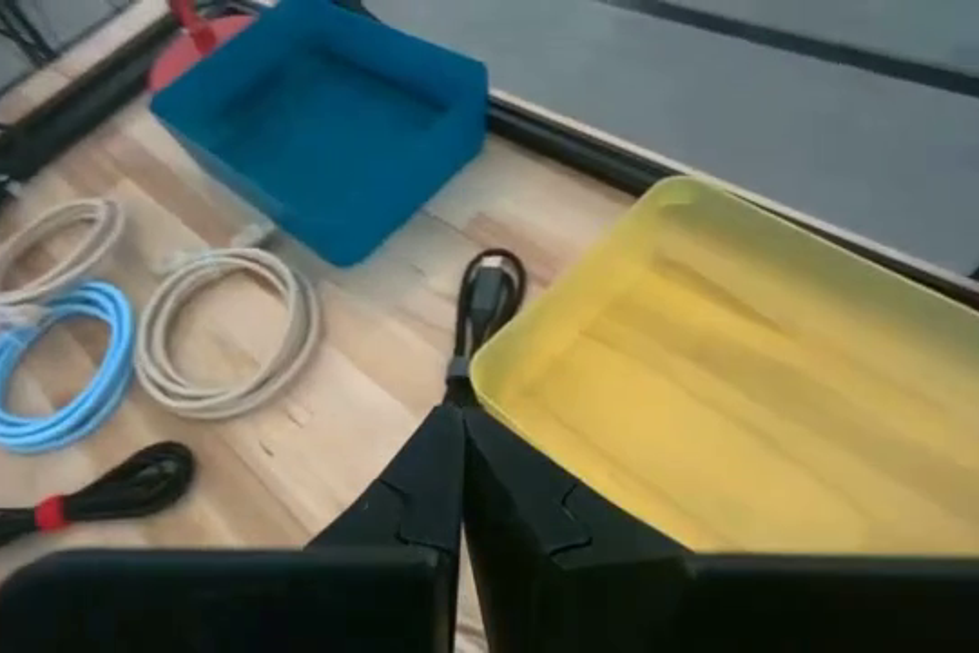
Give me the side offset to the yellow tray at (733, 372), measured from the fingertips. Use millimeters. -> 184 mm to the right
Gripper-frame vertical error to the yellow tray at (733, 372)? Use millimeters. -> 90 mm down
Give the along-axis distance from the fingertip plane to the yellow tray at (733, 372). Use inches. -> 8.7 in
